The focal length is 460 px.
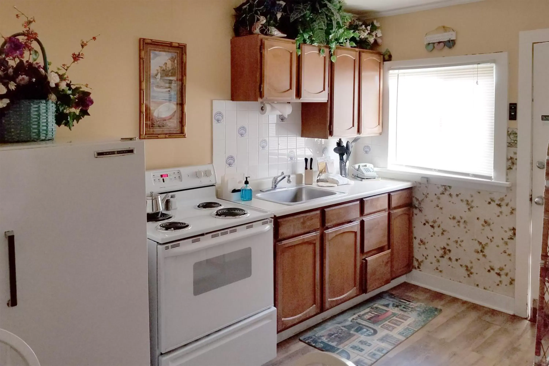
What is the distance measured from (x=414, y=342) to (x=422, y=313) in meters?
0.46

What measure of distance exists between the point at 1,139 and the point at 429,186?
3217 millimetres

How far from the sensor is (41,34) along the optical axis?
7.71 feet

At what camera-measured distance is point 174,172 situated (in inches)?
115

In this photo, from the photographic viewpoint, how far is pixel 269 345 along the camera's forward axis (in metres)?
2.79

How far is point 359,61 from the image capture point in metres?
3.80

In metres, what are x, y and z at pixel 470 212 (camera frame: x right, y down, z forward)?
(1.58, 0.24, 3.70)

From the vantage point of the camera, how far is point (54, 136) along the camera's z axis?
76.9 inches

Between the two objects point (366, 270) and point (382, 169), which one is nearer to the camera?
point (366, 270)

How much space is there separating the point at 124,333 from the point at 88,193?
0.65 m

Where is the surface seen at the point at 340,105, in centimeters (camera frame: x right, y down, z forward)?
(53, -62, 367)

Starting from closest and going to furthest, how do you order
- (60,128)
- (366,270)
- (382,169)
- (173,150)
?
(60,128) < (173,150) < (366,270) < (382,169)

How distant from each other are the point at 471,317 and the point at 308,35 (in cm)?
242

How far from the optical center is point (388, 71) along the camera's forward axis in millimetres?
4043

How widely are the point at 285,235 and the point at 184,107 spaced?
105 centimetres

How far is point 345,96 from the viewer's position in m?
3.71

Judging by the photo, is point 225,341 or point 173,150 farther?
point 173,150

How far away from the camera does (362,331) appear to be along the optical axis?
10.6 feet

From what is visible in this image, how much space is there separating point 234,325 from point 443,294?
2082 millimetres

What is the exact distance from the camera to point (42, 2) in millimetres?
2340

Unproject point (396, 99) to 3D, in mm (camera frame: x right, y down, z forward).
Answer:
(1086, -738, 4074)

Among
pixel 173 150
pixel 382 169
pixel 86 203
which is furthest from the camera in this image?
pixel 382 169

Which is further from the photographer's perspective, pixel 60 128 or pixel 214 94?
pixel 214 94
